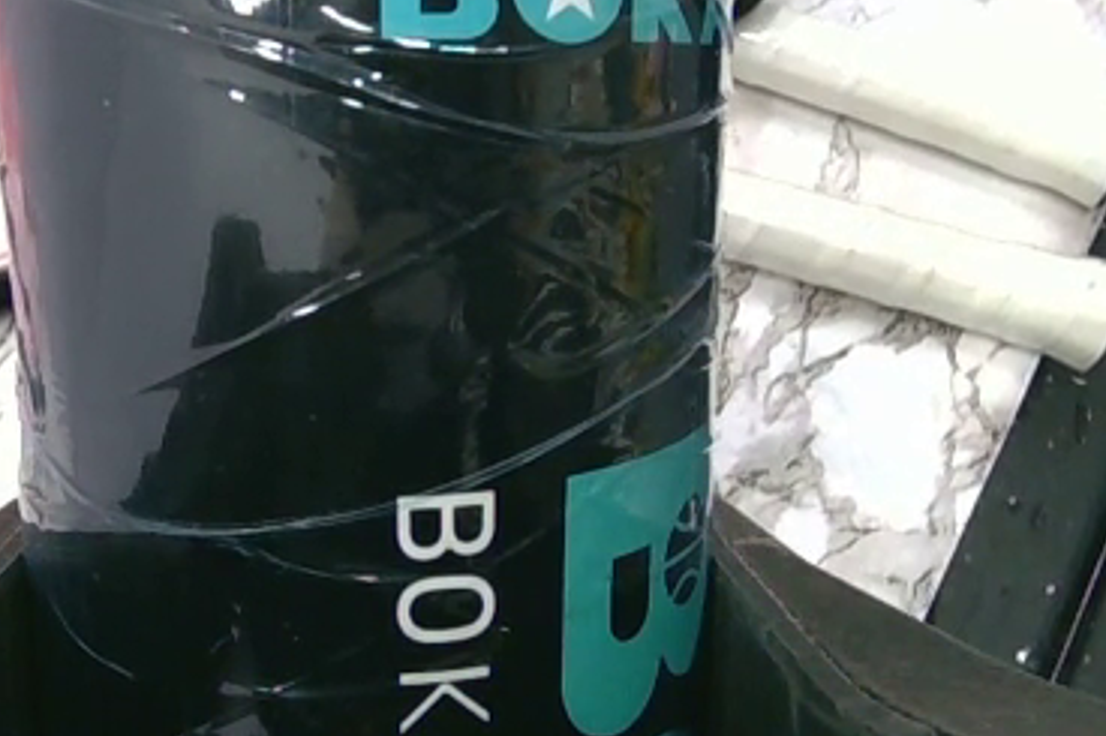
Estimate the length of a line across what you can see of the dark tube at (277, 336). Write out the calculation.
Real size ≈ 5.6 cm
Opposite edges: (22, 336), (707, 336)
Size in the image = 707 - 22 = 685 px
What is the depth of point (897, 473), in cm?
32.0
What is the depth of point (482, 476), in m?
0.087
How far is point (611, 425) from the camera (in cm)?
9.0
